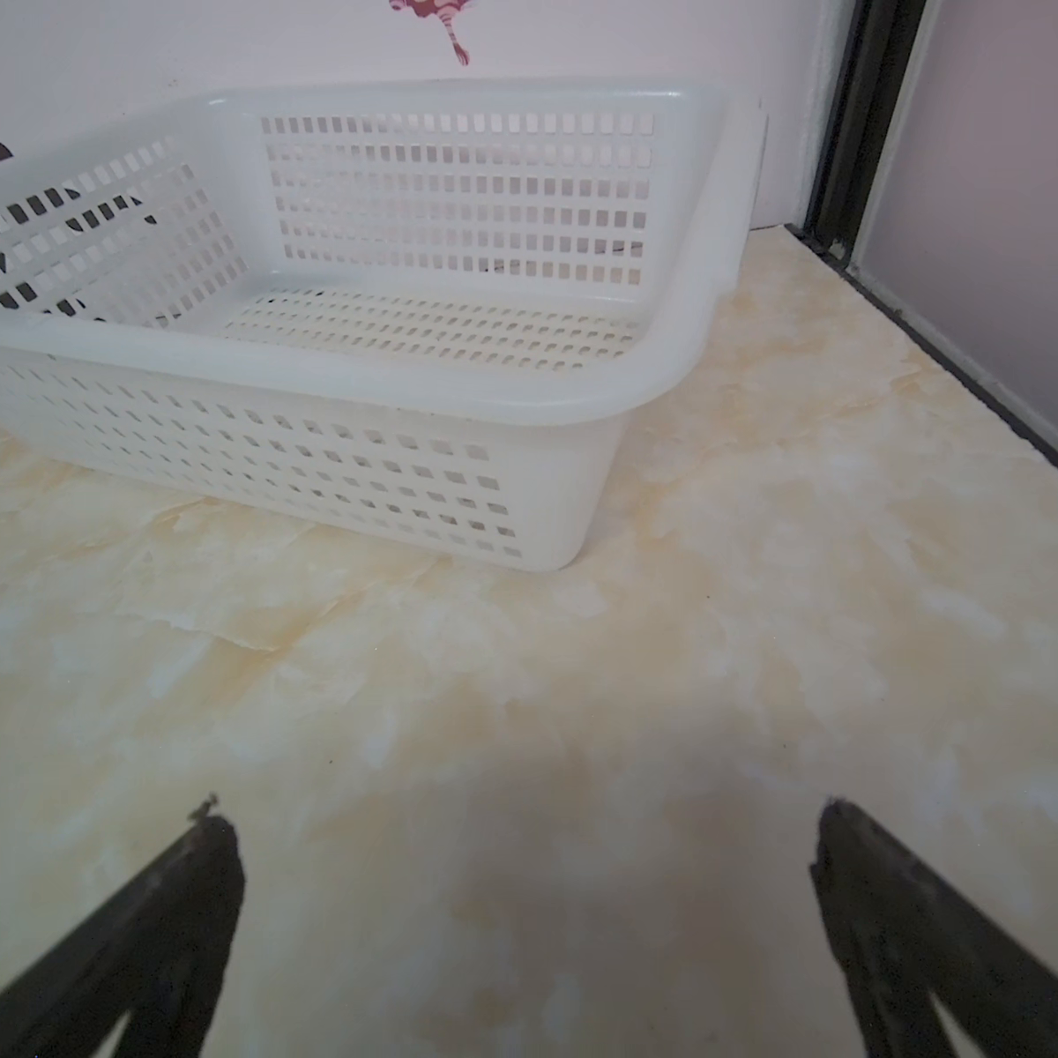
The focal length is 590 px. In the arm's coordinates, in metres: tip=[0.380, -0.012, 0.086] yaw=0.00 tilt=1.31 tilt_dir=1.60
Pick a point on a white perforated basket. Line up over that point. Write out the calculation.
White perforated basket: at (342, 306)
Spot straight below the gripper: (550, 969)
Offset right in the image ≈ -0.121 m
Offset up in the image ≈ 0.327 m
Image right, in the arm's axes = (cos(yaw), sin(yaw)) = (cos(0.00), sin(0.00)) = (1.000, 0.000)
Image up, in the arm's axes = (-sin(yaw), cos(yaw)) = (0.000, 1.000)
Move = offset right × image right + offset up × image up = -0.121 × (1.000, 0.000) + 0.327 × (0.000, 1.000) = (-0.121, 0.327) m
Target = tip + move = (0.380, -0.012) + (-0.121, 0.327) = (0.259, 0.315) m
Distance to move = √((-0.121)² + 0.327²) = 0.349 m
Lined up before the move (within 0.02 m)? 0.349 ≥ 0.02, so no
